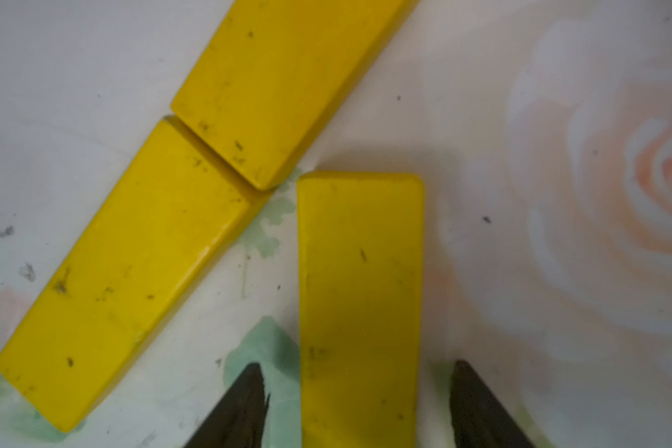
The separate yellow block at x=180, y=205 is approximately 0.030 m in width.
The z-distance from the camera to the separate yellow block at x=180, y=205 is 0.086 m.
